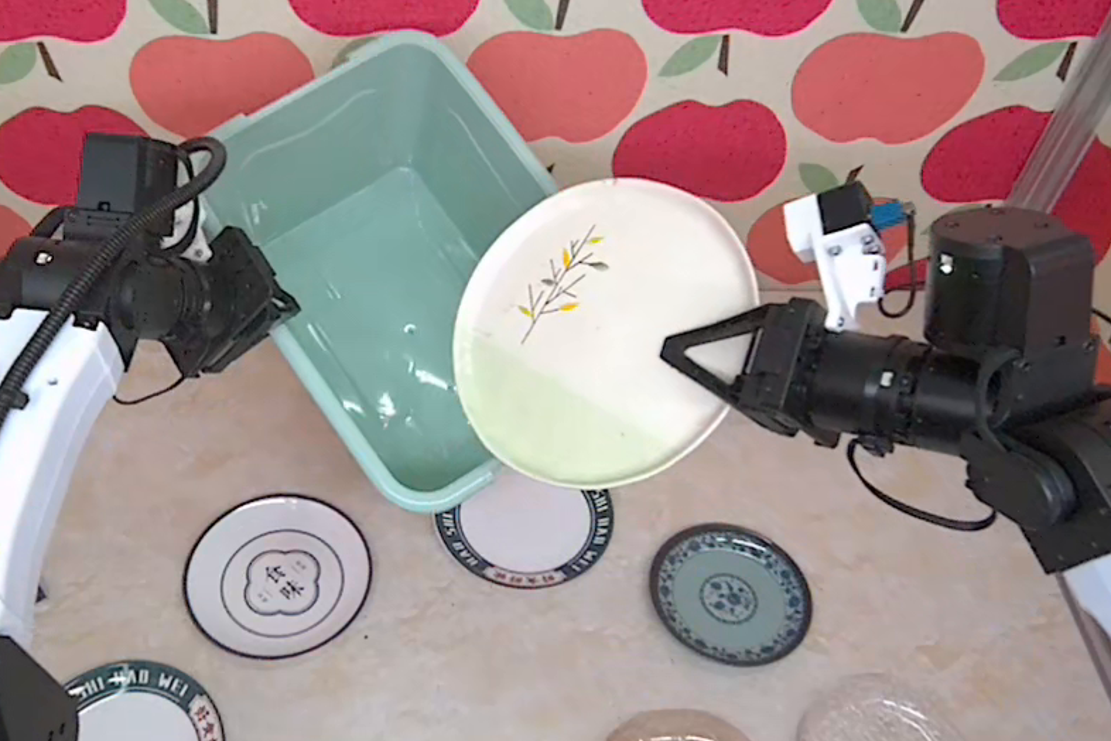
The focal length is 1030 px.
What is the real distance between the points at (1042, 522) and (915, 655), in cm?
55.7
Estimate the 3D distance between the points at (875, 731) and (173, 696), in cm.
61.6
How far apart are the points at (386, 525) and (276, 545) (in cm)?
11.0
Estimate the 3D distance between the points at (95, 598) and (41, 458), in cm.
51.4
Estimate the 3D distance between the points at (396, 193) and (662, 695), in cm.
54.0
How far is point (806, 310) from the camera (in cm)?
55.8
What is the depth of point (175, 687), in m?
0.919
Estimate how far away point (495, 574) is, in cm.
99.0
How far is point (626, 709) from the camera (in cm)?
91.6
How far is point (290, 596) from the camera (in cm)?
98.3
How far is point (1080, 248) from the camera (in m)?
0.468
